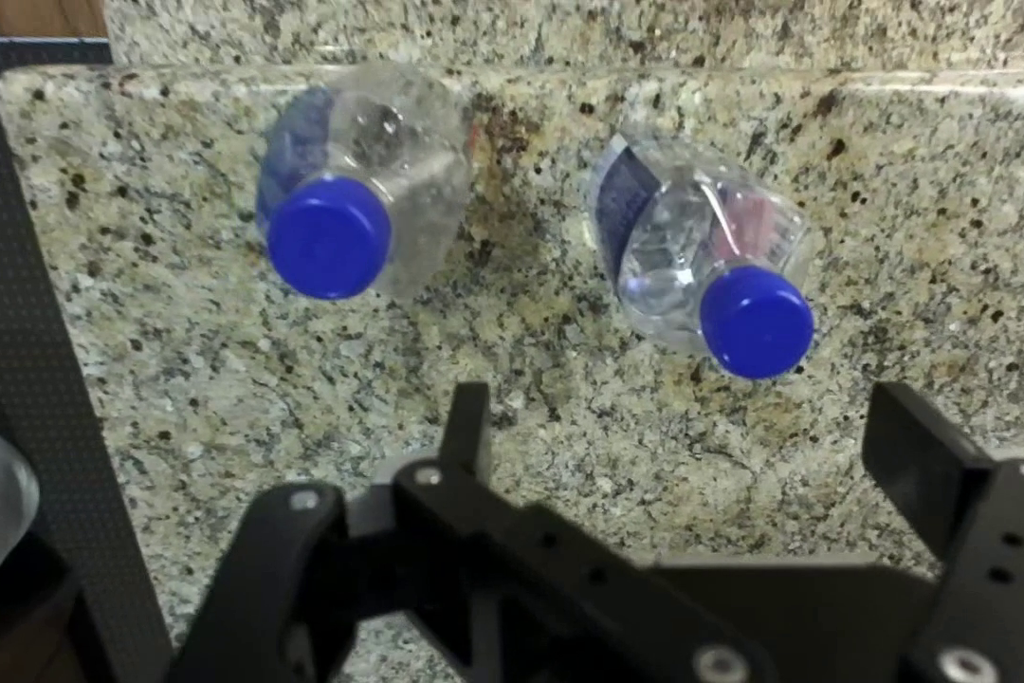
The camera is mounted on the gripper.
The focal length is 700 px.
Q: What distance is the blue cap at pixel x=332, y=230 from the camera at?
A. 18.0 centimetres B. 39.5 centimetres
A: A. 18.0 centimetres
Q: open gripper how much for the blue cap at pixel x=332, y=230?
A. 3.3 centimetres B. 4.7 centimetres
A: A. 3.3 centimetres
